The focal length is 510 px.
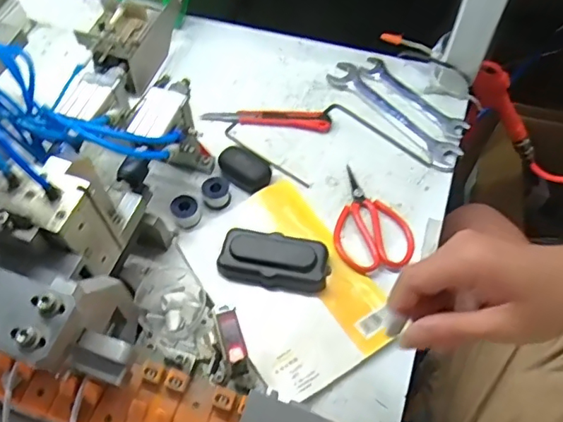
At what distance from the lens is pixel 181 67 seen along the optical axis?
66.0cm

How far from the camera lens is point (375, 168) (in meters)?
0.583

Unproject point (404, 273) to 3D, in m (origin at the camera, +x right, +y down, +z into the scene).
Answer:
(0.080, 0.041, 0.339)

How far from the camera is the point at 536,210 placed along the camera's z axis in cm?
116.7

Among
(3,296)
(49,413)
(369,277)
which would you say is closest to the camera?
(3,296)

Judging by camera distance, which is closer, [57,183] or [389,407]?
[57,183]

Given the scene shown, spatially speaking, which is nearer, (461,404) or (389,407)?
(389,407)

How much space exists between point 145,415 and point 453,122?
18.59 inches

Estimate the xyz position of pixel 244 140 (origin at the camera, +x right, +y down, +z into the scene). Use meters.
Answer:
(-0.044, -0.083, 0.607)

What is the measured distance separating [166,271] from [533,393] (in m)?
0.392

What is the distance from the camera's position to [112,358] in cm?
30.6

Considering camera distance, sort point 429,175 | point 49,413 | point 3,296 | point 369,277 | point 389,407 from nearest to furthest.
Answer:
point 3,296 → point 49,413 → point 389,407 → point 369,277 → point 429,175

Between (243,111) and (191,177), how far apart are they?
0.108 metres

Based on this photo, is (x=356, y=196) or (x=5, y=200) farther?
(x=356, y=196)

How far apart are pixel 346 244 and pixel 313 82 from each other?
23.7 cm

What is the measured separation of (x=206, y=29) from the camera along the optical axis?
682mm

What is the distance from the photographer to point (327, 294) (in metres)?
0.504

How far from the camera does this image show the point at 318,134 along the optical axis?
0.605 meters

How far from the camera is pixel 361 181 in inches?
22.58

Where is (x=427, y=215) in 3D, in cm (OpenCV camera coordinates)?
(15.4, 0.5, 55.5)

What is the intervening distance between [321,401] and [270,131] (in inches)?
12.12

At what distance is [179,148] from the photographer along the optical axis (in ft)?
1.582

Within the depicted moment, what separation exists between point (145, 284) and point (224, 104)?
25.1cm
